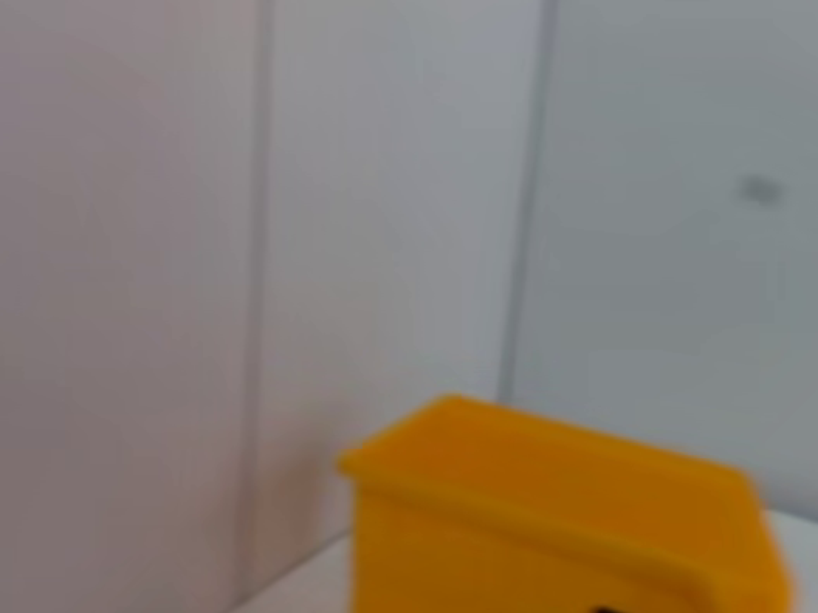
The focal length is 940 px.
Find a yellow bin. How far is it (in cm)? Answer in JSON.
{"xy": [555, 565], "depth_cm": 43.1}
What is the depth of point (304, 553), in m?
0.607
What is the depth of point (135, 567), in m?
0.462
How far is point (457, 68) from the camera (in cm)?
68.0
